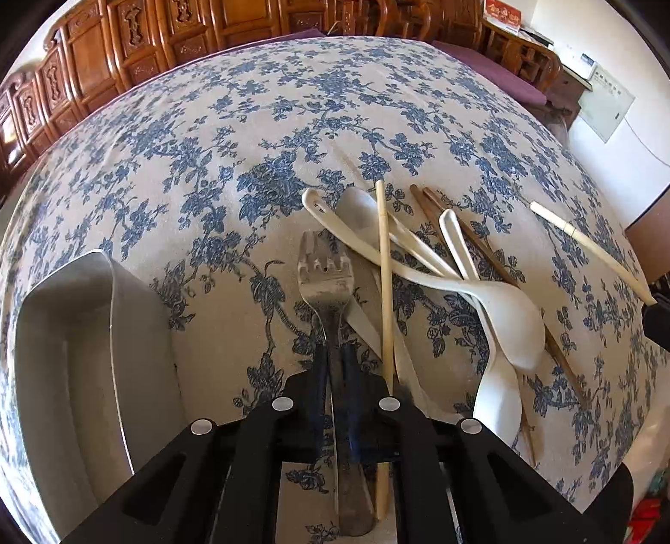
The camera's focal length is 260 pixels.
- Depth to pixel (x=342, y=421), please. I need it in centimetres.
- Around 11.2 cm.
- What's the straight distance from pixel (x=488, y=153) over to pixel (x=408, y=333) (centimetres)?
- Around 20.4 cm, point to point.
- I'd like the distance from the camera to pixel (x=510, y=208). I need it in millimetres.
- 178 mm, roughly.
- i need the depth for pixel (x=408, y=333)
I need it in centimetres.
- Roughly 13.3 cm.
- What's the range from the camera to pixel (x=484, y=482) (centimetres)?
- Roughly 4.0 cm from the viewpoint.
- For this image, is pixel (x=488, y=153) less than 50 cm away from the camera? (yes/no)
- yes
